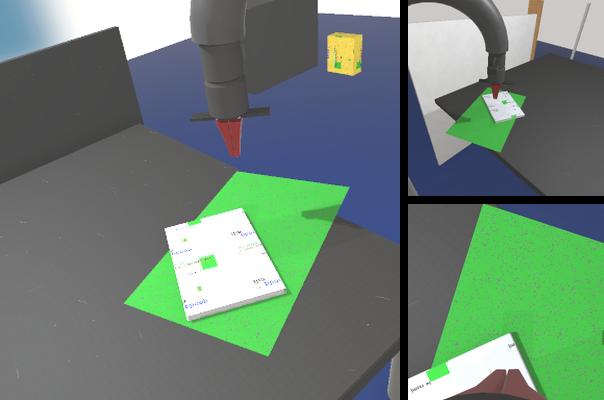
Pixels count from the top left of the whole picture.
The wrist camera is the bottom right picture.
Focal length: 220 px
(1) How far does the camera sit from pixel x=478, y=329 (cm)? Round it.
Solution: 27 centimetres
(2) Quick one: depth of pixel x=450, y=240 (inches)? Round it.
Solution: 11 inches
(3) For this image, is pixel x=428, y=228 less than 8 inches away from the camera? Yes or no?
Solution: No
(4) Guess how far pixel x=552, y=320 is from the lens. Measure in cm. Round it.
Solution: 26 centimetres
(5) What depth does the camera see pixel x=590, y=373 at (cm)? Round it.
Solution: 26 centimetres
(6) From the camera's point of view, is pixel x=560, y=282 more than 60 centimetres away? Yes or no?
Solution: No
